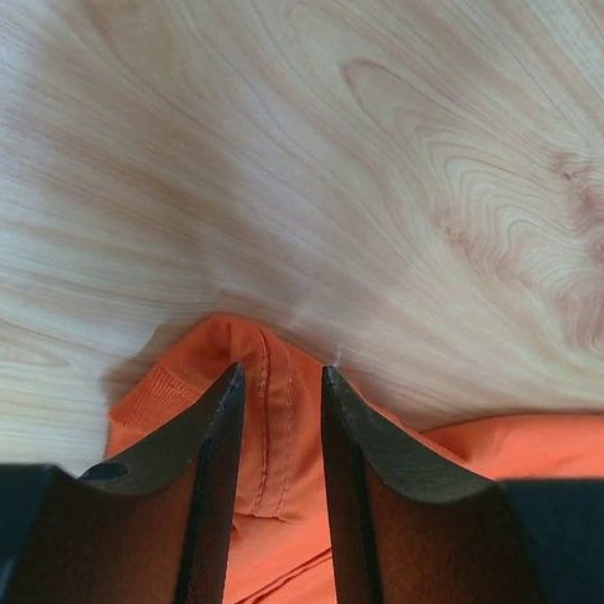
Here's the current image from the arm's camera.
Q1. My fingers vs the orange cloth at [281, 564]: how far apart, left to right? Report lengths in centimeters. Digits only. Positive means right.
A1. -0.1

Q2. what depth is the orange cloth at
Report lengths in centimeters. Digits only.
A2. 24.2

